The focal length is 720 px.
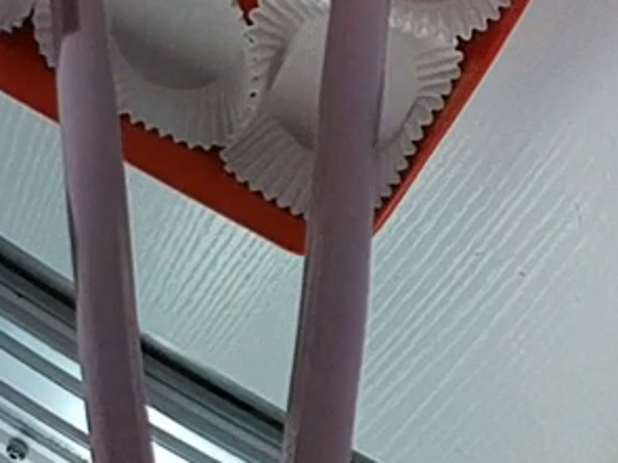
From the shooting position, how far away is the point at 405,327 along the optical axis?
0.280 metres

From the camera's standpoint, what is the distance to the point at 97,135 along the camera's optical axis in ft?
0.257

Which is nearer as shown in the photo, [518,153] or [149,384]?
[518,153]

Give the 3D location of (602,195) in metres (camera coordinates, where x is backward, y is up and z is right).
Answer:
(-0.243, 0.012, 0.105)

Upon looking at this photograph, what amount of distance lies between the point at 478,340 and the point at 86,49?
22.9 centimetres

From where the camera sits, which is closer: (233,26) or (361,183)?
(361,183)

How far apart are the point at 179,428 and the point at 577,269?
182mm

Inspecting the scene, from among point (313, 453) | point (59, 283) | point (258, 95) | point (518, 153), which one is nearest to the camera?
point (313, 453)

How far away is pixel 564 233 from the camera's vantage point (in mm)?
252

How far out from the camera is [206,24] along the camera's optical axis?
0.228m

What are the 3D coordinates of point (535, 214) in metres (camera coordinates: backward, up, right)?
(-0.251, 0.006, 0.081)

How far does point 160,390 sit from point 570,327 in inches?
6.93

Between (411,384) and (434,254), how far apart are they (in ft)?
0.201

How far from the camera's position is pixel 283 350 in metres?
0.296

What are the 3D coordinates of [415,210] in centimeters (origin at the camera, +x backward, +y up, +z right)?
(-25.8, 0.7, 3.8)

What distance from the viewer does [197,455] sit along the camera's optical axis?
1.036 ft

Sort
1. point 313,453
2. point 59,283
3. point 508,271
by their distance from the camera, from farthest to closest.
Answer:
point 59,283 > point 508,271 > point 313,453

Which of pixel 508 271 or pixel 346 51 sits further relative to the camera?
pixel 508 271

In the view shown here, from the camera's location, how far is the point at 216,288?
0.287 metres

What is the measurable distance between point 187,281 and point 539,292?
139mm

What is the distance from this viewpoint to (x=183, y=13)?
0.228m

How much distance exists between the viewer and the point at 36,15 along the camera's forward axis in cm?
21.4

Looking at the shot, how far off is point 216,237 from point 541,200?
0.402 ft
